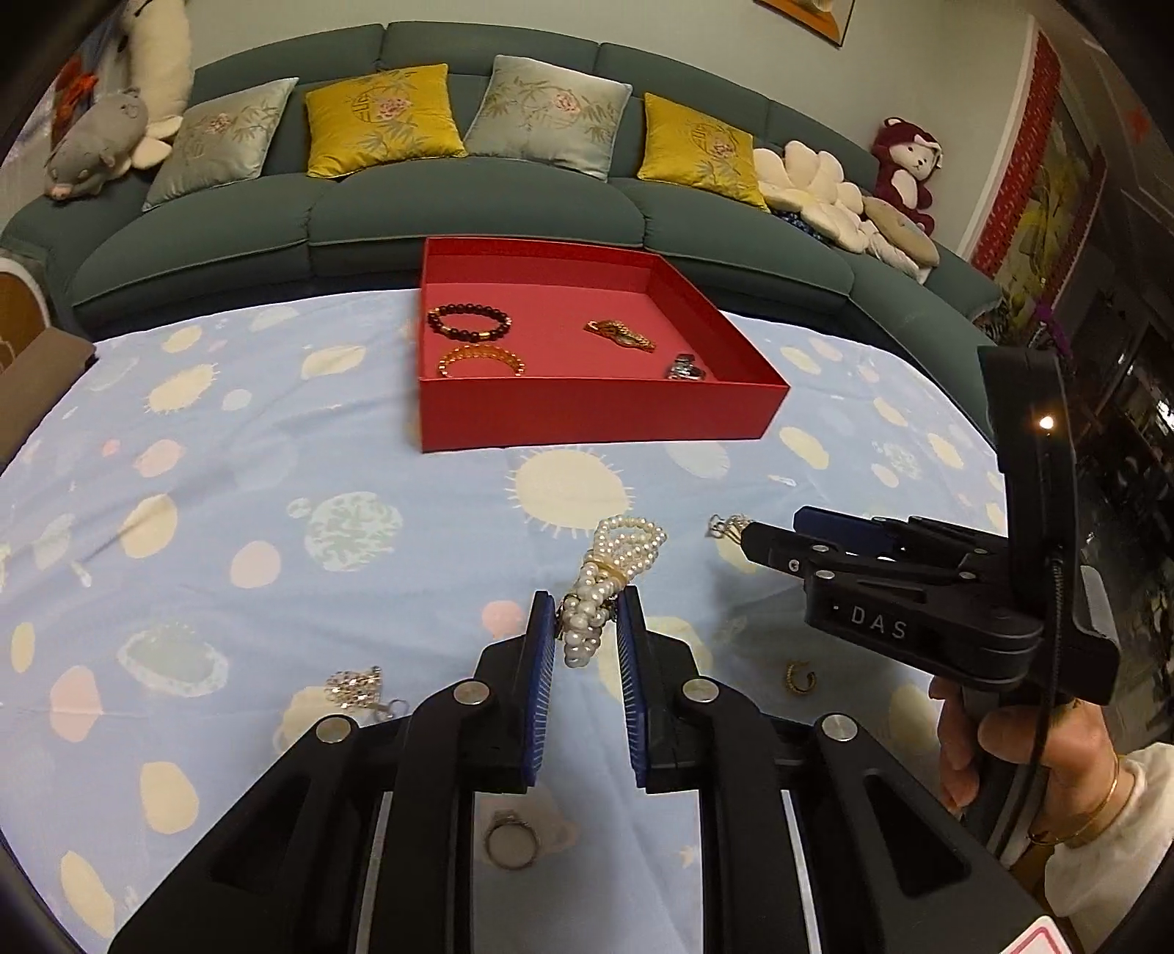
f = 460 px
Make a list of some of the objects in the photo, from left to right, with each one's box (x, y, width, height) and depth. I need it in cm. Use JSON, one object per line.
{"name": "red box", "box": [418, 237, 371, 215], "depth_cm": 35.1}
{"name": "gold ring", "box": [437, 343, 88, 35], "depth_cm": 31.0}
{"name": "gold ring", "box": [584, 321, 72, 32], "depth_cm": 37.0}
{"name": "yellow pillow", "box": [637, 93, 133, 118], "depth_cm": 103.6}
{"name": "silver ring", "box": [666, 353, 40, 28], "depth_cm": 33.7}

